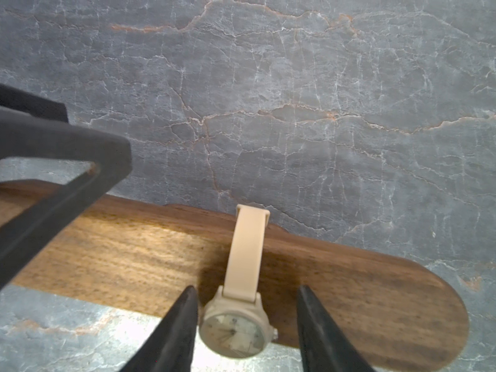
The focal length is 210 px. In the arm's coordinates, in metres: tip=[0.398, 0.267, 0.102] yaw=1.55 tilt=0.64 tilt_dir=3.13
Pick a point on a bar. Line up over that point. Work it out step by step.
Bar: pixel (139, 254)
Spot straight below the gripper: (246, 299)
Error right in the picture: about -0.050 m
Error up in the picture: about 0.018 m
Picture right, in the arm's axes = (cos(yaw), sin(yaw)) = (cos(1.55), sin(1.55)) = (0.021, 1.000)
Picture up, in the arm's axes = (-sin(yaw), cos(yaw)) = (-1.000, 0.021)
Move = error right * picture right + error up * picture up = -0.050 * (0.021, 1.000) + 0.018 * (-1.000, 0.021) = (-0.019, -0.050) m
New position = tip + move = (0.398, 0.267) + (-0.019, -0.050) = (0.379, 0.217) m
Distance to move = sqrt((-0.019)^2 + (-0.050)^2) = 0.053 m
Already lined up (within 0.02 m)? 0.053 >= 0.02, so no
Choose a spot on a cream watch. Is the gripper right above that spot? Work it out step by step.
Cream watch: pixel (233, 328)
Spot straight below the gripper: (246, 299)
Error right in the picture: about -0.005 m
Error up in the picture: about -0.005 m
Picture right, in the arm's axes = (cos(yaw), sin(yaw)) = (cos(1.55), sin(1.55)) = (0.021, 1.000)
Picture up, in the arm's axes = (-sin(yaw), cos(yaw)) = (-1.000, 0.021)
Move = error right * picture right + error up * picture up = -0.005 * (0.021, 1.000) + (-0.005) * (-1.000, 0.021) = (0.005, -0.005) m
New position = tip + move = (0.398, 0.267) + (0.005, -0.005) = (0.403, 0.262) m
Distance to move = sqrt(0.005^2 + (-0.005)^2) = 0.007 m
Lined up (within 0.02 m)? 0.007 < 0.02, so yes
